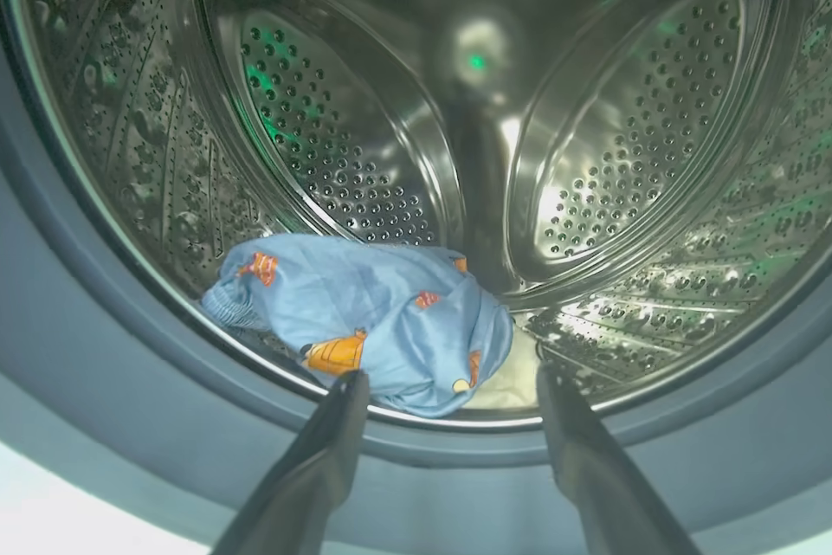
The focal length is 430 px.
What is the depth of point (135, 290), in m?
0.163
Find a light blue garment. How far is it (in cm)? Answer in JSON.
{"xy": [312, 288], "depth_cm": 19.1}
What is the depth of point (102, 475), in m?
0.125
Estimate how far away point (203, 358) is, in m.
0.175
